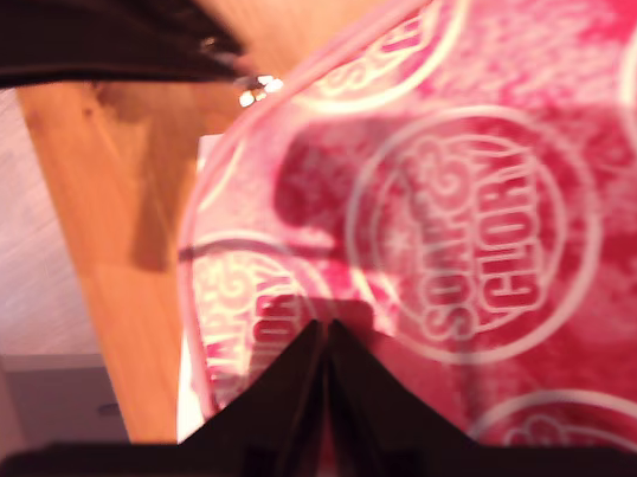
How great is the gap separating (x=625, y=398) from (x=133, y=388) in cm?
17.7

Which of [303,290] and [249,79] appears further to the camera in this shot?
[249,79]

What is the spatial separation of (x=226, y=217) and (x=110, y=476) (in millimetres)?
96

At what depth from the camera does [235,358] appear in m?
0.140

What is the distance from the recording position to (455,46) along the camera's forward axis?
0.395 feet

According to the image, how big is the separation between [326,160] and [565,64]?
56mm

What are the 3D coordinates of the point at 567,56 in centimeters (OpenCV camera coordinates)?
(5.1, -3.8, 11.0)

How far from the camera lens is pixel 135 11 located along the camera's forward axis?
10.8cm

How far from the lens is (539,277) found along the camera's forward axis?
11.1 centimetres

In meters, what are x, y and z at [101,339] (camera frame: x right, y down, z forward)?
(-0.091, 0.042, 0.226)

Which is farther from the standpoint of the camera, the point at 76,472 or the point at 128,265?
the point at 128,265

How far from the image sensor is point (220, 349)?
0.142m

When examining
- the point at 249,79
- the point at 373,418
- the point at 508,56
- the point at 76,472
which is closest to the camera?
the point at 76,472

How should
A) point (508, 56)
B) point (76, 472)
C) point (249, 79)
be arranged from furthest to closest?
point (249, 79) → point (508, 56) → point (76, 472)

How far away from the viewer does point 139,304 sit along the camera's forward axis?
0.220 metres

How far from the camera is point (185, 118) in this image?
22.1 centimetres

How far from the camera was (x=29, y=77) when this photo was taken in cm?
10.5

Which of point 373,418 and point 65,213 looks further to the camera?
point 65,213

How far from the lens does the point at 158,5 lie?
0.362ft

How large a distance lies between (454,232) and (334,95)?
0.150 feet

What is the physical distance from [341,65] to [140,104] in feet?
0.421

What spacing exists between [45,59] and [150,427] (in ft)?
0.507

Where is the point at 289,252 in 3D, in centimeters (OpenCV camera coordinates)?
(-0.7, 0.4, 13.6)
